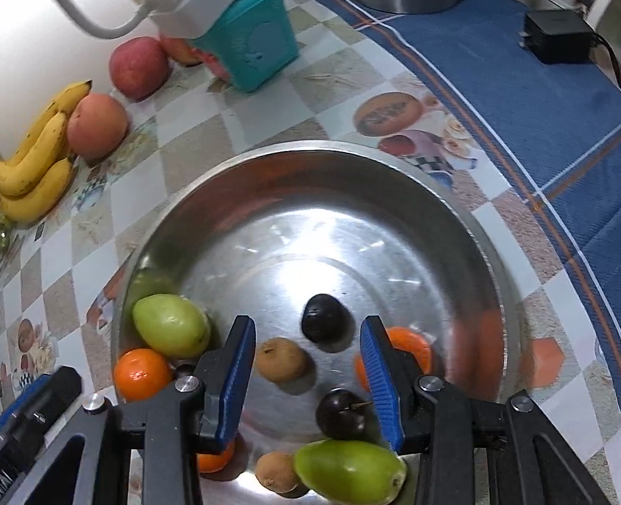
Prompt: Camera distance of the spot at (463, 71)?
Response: around 0.209 m

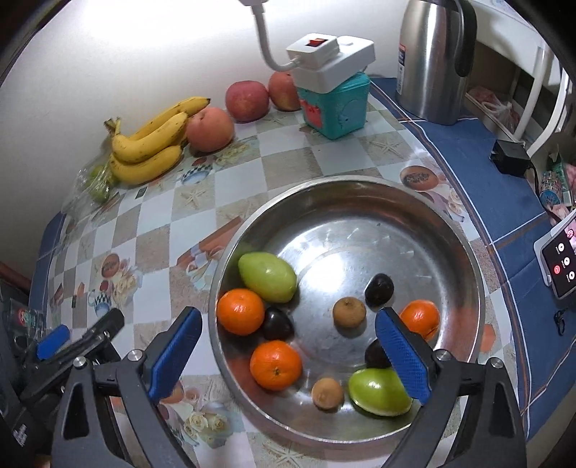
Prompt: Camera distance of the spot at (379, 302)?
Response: around 0.171 m

